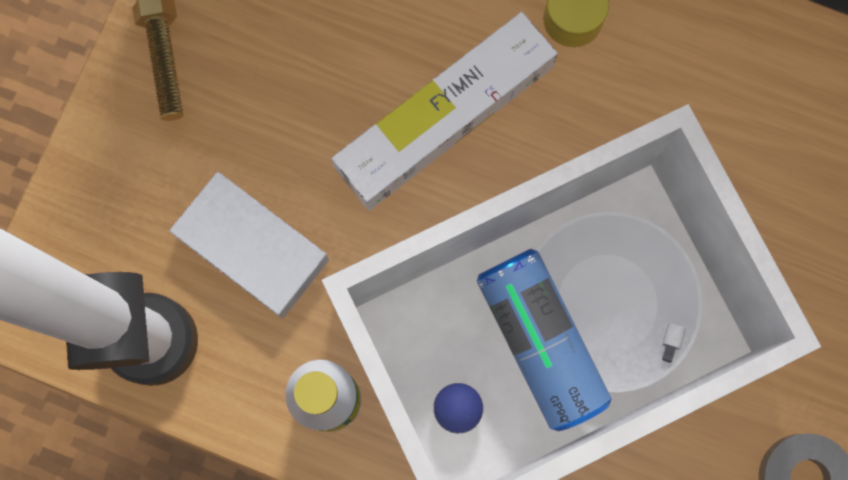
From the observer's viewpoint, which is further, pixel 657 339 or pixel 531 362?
pixel 657 339

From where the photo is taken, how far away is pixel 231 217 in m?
0.951

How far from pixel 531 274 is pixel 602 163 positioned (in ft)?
0.322

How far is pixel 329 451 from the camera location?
3.114 feet

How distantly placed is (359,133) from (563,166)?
0.206m

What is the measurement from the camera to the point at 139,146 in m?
0.994

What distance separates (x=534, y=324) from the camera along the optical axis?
2.895 feet

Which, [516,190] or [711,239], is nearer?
[516,190]

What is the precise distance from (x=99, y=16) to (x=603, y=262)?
39.99 inches

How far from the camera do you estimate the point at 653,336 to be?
95.6cm

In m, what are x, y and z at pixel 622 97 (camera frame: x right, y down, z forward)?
(0.168, -0.121, 1.001)

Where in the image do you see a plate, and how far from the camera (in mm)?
(624, 293), 965 mm

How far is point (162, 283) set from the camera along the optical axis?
3.193 feet

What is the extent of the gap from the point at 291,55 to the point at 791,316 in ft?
1.513

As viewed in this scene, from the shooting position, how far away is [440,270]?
97.2cm

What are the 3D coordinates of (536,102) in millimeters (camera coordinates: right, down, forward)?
(95, -116, 1000)

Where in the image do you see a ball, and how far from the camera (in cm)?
(458, 408), 91.3 cm

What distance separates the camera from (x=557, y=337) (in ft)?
2.896

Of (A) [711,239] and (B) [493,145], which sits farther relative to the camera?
(B) [493,145]
